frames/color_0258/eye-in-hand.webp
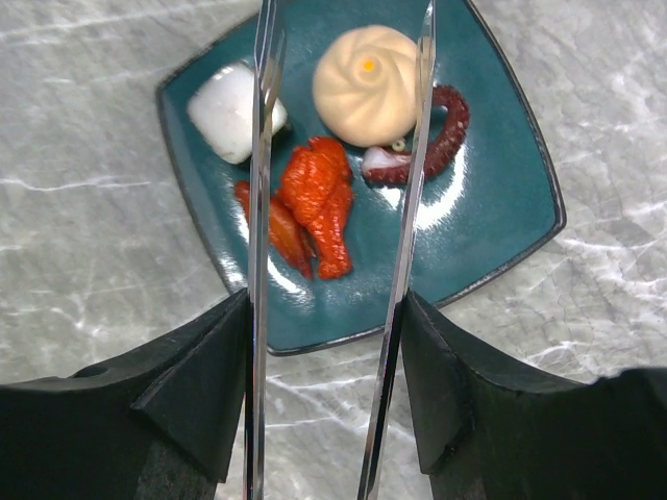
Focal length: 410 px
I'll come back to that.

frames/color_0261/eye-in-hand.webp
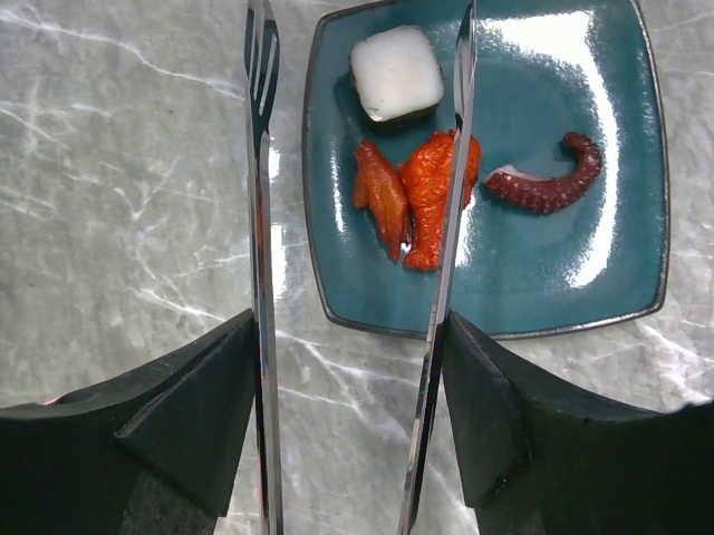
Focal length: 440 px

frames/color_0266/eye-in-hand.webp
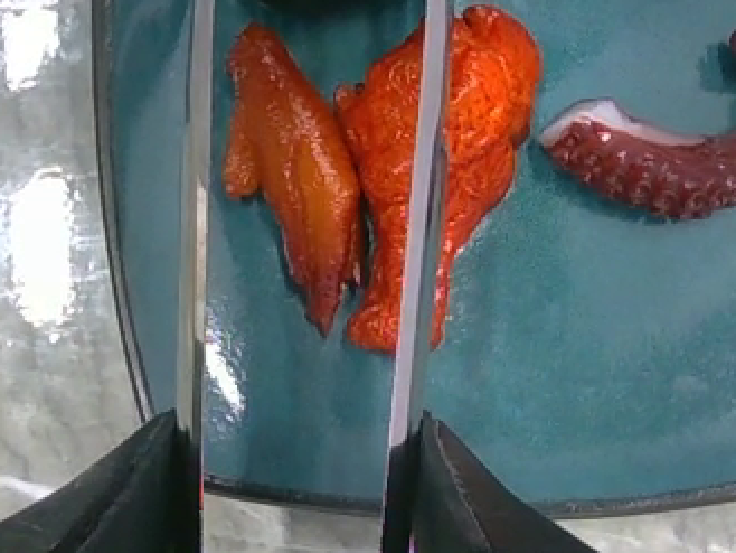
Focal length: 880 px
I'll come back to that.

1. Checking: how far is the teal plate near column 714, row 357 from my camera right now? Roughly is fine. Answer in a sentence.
The teal plate near column 714, row 357 lies at roughly 20cm from the camera.
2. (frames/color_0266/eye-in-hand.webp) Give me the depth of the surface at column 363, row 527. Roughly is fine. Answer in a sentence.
The camera's distance to the surface at column 363, row 527 comes out to 21cm.
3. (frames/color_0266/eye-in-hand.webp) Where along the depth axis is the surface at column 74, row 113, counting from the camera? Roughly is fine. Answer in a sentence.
The distance between the lens and the surface at column 74, row 113 is 21cm.
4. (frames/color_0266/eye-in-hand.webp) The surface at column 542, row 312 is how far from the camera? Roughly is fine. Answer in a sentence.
The distance from the camera to the surface at column 542, row 312 is 20cm.
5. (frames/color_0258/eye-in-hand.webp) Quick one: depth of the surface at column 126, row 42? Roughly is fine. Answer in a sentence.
The scene depth at the surface at column 126, row 42 is 26cm.
